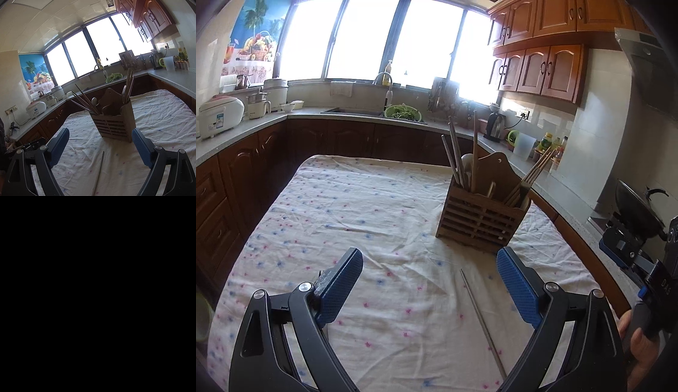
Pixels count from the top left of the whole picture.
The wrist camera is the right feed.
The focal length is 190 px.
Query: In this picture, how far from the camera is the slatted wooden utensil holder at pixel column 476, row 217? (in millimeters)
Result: 326 mm or so.
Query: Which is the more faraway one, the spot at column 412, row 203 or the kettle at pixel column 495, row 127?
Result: The kettle at pixel column 495, row 127 is more distant.
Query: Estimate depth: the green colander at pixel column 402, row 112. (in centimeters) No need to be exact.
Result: 140 cm.
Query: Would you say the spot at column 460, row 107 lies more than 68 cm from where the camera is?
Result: yep
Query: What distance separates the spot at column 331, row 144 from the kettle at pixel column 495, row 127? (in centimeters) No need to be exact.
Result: Roughly 126 cm.
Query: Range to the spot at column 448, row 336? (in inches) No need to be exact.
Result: About 8 in from the camera.
